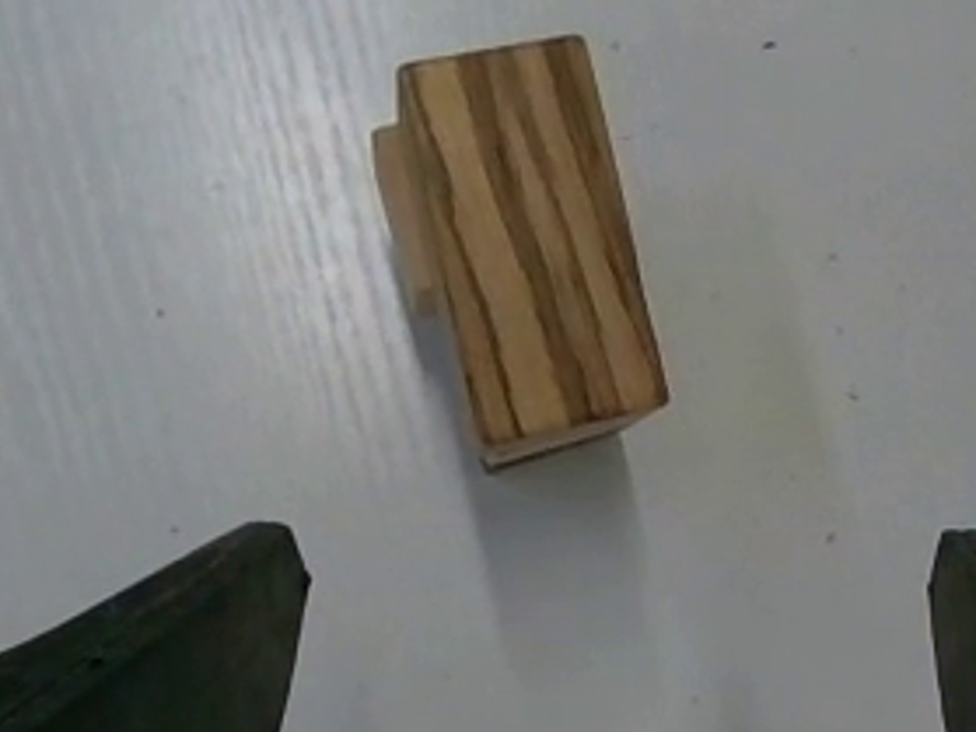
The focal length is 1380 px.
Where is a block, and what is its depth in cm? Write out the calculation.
Position in the image: (498, 173)
Endpoints: (470, 53), (560, 446)
Apparent span = √((560 − 470)² + (446 − 53)²) = 403 px
Real span ≈ 6.2 cm
Distance = focal length × real span ÷ apparent span = 1380 × 6.2 ÷ 403 = 21.2 cm
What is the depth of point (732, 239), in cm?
30.4
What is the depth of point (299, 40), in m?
0.293
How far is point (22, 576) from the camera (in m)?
0.271
